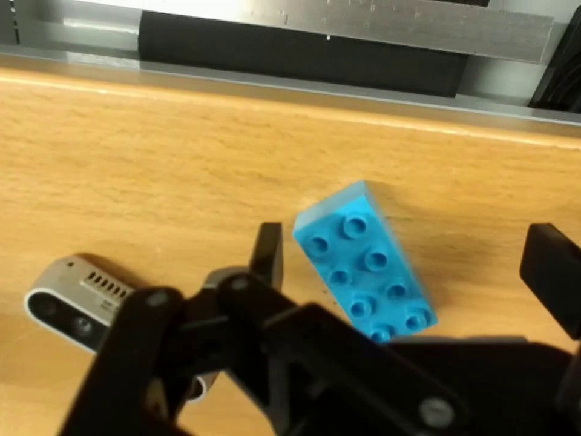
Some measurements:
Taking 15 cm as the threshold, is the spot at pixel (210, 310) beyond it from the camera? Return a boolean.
False
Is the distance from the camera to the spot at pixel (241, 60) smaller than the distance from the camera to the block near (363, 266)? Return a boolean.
False
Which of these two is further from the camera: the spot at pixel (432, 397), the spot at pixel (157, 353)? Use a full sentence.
For the spot at pixel (432, 397) versus the spot at pixel (157, 353), the deeper object is the spot at pixel (157, 353).
